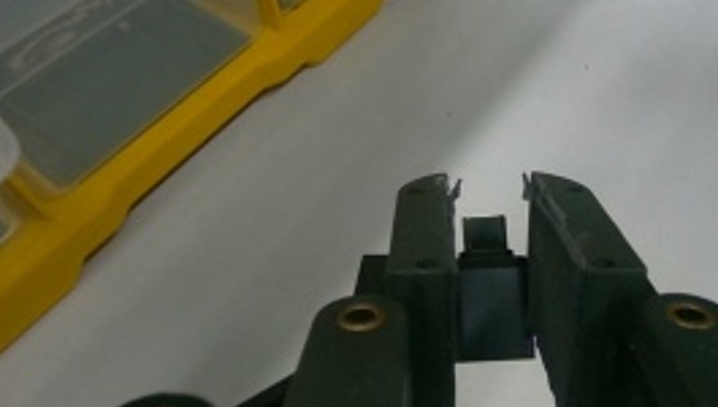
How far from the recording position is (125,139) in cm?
24.4

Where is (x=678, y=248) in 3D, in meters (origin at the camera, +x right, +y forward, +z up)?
(0.126, 0.217, -0.018)

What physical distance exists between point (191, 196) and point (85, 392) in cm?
8.2

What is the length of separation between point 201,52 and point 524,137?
5.61 inches

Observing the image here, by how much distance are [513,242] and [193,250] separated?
0.125 m

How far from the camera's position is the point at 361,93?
0.921 ft

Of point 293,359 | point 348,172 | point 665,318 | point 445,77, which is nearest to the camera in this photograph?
point 665,318

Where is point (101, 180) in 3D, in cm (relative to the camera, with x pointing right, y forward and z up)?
(-9.5, 23.6, 0.9)

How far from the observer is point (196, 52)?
0.251 meters

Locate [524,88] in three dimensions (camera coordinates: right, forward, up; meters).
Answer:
(0.079, 0.272, 0.055)

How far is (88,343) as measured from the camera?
0.737 feet

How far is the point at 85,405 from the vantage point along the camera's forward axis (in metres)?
0.212

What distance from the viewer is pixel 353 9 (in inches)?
11.56

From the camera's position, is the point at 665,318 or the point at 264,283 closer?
the point at 665,318

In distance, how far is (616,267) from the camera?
0.207 ft

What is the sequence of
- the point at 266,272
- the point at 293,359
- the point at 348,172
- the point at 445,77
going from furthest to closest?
the point at 445,77 → the point at 348,172 → the point at 266,272 → the point at 293,359

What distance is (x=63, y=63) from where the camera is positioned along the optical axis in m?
0.210

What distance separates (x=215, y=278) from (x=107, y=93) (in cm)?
7.9

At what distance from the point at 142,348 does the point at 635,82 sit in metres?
0.240

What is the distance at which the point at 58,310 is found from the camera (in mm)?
233

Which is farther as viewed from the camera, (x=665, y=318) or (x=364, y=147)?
(x=364, y=147)

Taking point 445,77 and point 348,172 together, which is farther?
point 445,77

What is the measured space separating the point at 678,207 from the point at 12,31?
240mm
